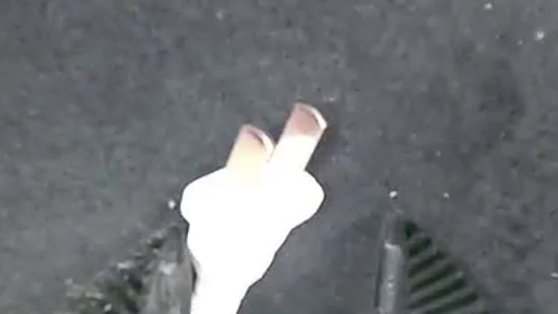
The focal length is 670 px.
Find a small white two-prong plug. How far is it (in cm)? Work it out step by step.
Pixel: (240, 218)
Edge pixels: (193, 181), (280, 245)
Apparent size = sqrt((280 - 193)**2 + (245 - 181)**2) = 108 px
True size ~ 2.0 cm
Depth = focal length * true size / apparent size = 670 * 2.0 / 108 = 12.4 cm
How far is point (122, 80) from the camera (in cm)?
11.1
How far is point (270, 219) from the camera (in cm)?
11.7
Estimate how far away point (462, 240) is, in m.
0.13
